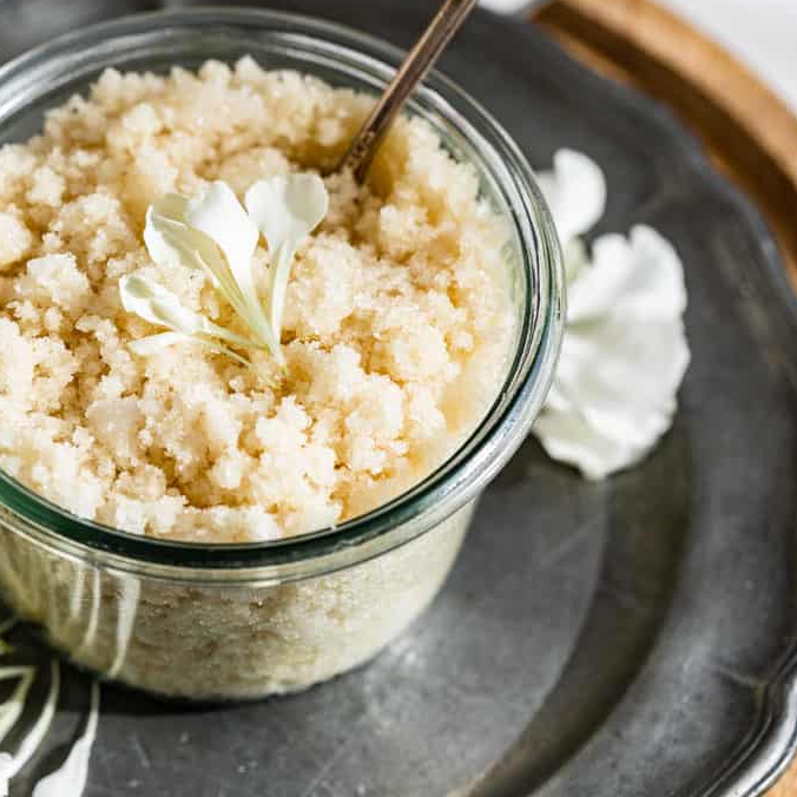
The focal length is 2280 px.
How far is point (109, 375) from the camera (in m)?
0.30
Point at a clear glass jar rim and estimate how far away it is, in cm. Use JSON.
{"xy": [164, 551], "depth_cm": 28.9}
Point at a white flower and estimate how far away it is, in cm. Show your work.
Pixel: (612, 330)
Edge pixels: (592, 160), (617, 469)
Apparent size = √((617 − 592)² + (469 − 160)²) = 310 px
True size ≈ 4.9 cm
Distance = focal length × true size / apparent size = 2280 × 4.9 / 310 = 36.0 cm
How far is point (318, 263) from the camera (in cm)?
30.7
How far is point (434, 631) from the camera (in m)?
0.35
